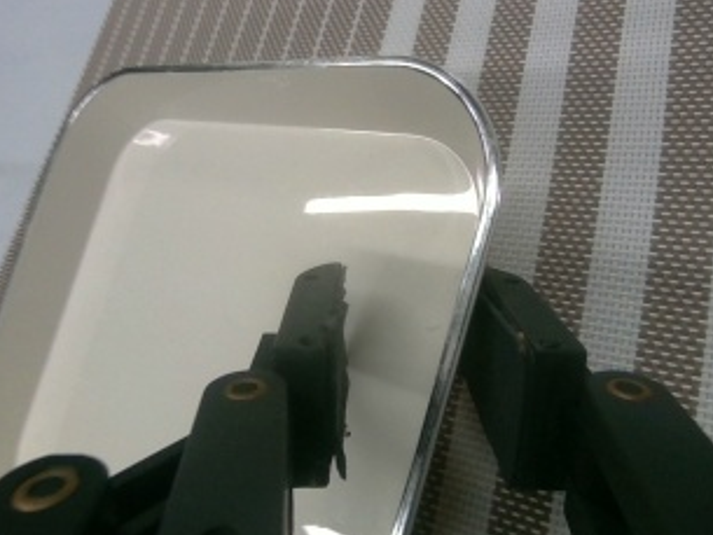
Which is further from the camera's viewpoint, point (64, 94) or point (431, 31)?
point (64, 94)

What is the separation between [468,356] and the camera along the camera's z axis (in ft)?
0.30

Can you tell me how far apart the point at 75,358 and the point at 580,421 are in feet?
0.52

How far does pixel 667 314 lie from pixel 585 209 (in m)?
0.03

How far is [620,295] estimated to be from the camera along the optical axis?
0.357 ft

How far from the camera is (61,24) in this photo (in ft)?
0.84

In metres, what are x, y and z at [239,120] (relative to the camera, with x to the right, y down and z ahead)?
(-0.037, -0.047, 0.164)

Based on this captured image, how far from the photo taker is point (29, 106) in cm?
24.4

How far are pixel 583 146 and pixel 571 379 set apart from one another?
0.07 meters

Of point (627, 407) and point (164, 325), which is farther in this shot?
point (164, 325)

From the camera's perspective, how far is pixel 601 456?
0.06 metres

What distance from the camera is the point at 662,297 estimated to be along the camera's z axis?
10.5 cm

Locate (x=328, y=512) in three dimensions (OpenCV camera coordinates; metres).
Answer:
(-0.007, 0.057, 0.118)

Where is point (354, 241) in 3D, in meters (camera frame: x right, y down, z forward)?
(-0.001, -0.006, 0.125)

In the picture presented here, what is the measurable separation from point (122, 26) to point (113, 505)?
0.763 feet

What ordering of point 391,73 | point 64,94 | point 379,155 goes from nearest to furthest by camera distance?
1. point 391,73
2. point 379,155
3. point 64,94

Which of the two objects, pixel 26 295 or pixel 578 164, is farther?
pixel 26 295

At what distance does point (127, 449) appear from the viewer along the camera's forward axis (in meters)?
0.14

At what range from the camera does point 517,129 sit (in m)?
0.13

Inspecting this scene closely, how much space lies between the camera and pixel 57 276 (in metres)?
0.17

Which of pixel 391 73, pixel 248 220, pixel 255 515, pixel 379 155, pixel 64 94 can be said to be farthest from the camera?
pixel 64 94

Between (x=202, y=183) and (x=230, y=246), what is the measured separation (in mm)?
29
